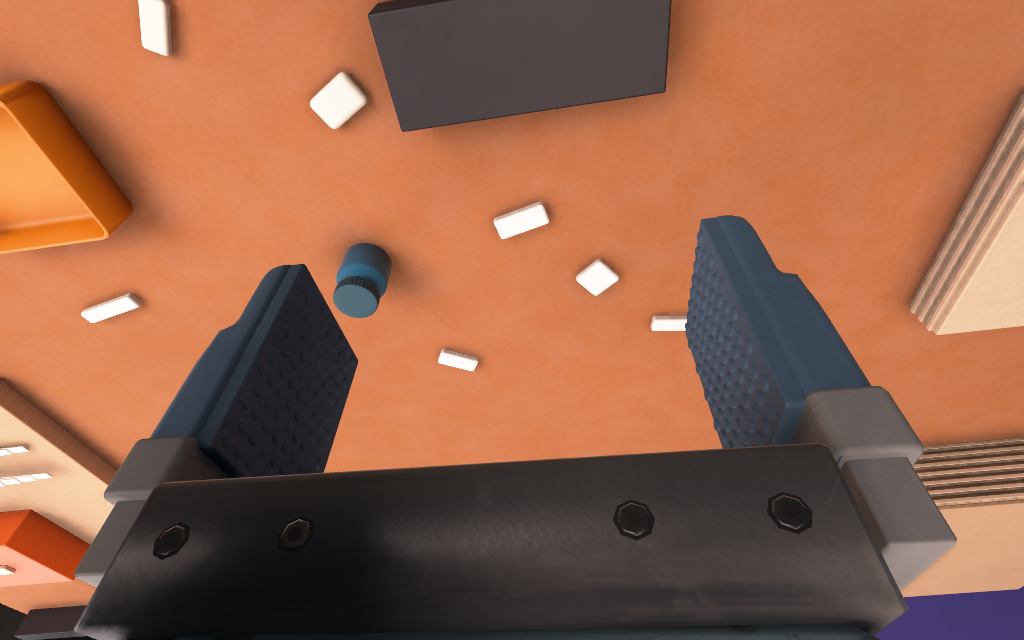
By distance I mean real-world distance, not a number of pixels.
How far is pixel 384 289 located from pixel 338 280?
43mm

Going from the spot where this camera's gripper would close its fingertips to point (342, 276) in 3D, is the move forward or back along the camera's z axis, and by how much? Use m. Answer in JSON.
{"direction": "forward", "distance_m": 0.331}

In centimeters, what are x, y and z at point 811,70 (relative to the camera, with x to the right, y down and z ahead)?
(23.6, -19.7, 39.2)

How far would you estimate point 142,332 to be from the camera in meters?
0.566

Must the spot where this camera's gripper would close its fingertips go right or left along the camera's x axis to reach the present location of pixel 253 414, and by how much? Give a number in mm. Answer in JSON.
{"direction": "left", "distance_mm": 49}

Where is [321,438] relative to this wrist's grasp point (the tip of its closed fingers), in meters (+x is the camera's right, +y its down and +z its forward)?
(-0.046, 0.035, -0.008)

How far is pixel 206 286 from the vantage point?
0.523 m

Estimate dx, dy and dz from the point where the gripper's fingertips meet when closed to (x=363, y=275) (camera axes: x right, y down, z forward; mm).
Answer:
(-136, -36, 328)

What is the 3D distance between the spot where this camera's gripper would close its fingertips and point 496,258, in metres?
0.380

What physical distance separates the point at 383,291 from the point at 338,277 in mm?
43

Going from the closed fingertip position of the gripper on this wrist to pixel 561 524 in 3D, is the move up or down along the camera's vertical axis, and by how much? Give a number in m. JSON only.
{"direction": "down", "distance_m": 0.030}

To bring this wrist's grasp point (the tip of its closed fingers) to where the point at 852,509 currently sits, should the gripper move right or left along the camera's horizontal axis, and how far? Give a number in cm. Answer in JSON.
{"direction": "right", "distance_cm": 4.1}

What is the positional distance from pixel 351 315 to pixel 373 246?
0.236ft

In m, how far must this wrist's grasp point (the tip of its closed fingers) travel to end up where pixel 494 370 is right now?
0.496

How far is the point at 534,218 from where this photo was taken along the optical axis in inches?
18.30

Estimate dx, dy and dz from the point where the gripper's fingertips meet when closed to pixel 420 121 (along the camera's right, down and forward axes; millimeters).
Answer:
(-67, -144, 243)

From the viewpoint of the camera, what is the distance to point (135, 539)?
68 millimetres

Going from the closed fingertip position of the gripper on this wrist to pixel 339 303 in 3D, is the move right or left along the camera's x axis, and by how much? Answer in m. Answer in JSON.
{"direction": "left", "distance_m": 0.158}

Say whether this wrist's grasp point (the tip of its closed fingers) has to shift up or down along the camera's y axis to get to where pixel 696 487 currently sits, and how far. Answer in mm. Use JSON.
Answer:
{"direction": "down", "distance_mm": 26}

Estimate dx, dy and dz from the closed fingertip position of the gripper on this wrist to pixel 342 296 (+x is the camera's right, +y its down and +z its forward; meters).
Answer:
(-0.153, -0.016, 0.321)
